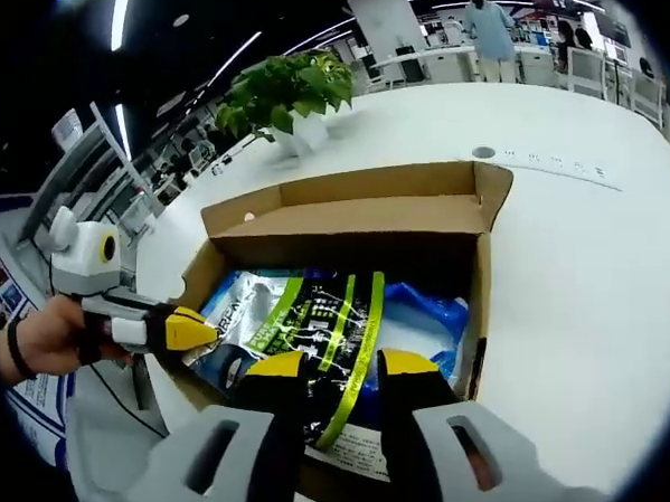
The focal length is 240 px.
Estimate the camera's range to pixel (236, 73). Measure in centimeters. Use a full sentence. The estimated depth of pixel (236, 73) from the camera is 432 cm.
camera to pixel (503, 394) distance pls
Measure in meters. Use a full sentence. Pixel (503, 394) appears at a camera distance of 0.11 m.
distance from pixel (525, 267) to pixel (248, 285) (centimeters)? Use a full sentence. Taking depth into account, pixel (525, 267) and pixel (248, 285) are 27 cm apart.
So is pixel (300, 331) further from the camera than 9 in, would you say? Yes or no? no
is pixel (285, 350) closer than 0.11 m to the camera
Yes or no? no
